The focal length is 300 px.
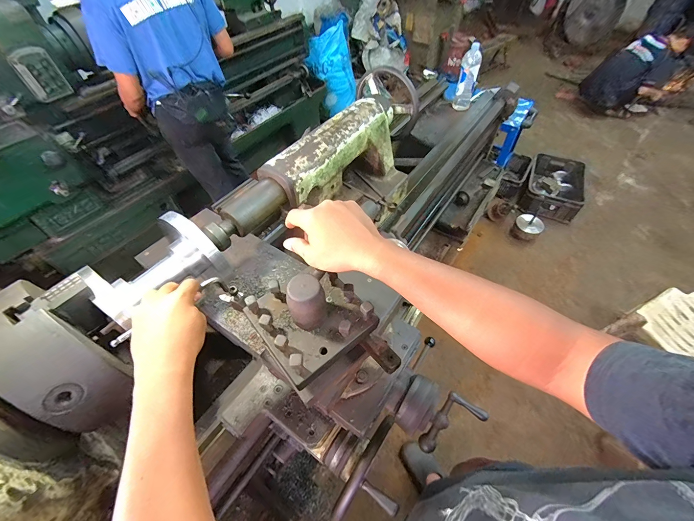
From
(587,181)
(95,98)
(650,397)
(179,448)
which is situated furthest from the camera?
(587,181)

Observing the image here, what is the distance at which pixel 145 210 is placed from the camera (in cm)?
179.2

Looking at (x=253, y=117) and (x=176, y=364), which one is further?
(x=253, y=117)

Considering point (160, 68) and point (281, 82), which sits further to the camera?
point (281, 82)

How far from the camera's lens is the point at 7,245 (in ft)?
4.514

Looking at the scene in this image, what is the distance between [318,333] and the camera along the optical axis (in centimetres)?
40.5

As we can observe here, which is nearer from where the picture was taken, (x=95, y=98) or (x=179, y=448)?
(x=179, y=448)

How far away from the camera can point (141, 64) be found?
114.3 centimetres

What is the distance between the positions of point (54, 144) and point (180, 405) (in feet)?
5.241

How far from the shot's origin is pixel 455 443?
134.9 cm

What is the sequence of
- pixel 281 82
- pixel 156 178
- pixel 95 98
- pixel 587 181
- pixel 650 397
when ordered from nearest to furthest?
pixel 650 397 < pixel 95 98 < pixel 156 178 < pixel 587 181 < pixel 281 82

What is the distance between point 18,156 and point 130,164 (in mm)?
497

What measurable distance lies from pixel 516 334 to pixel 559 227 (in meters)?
2.106

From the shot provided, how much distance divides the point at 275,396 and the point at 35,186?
1507mm

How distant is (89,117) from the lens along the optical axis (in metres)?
1.436

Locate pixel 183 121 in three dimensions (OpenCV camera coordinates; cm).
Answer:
(-72.8, -61.7, 133.8)

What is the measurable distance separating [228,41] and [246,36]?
970mm

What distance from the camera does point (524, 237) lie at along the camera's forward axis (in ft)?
6.307

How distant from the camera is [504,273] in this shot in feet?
6.152

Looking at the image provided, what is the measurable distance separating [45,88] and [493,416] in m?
2.384

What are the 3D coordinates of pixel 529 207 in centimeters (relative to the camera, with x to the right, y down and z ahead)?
(122.1, -35.6, 201.6)

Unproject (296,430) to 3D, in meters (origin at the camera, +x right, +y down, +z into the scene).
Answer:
(-0.091, 0.307, 0.543)

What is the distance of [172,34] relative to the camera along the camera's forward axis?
1138 millimetres
